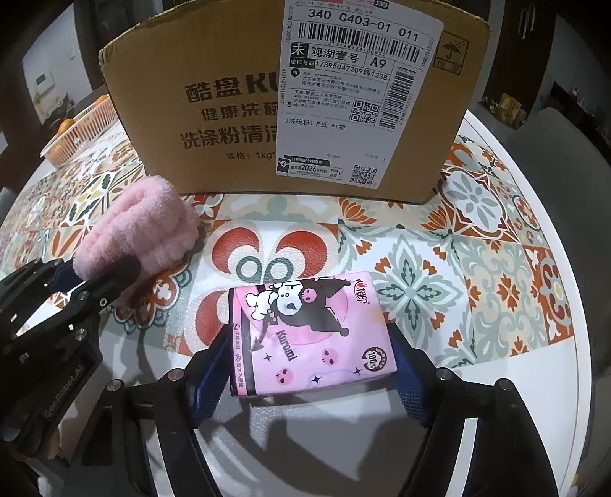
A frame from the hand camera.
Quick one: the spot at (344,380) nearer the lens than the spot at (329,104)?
yes
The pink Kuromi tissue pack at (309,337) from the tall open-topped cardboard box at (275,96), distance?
120 millimetres
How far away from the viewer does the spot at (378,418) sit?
98 millimetres
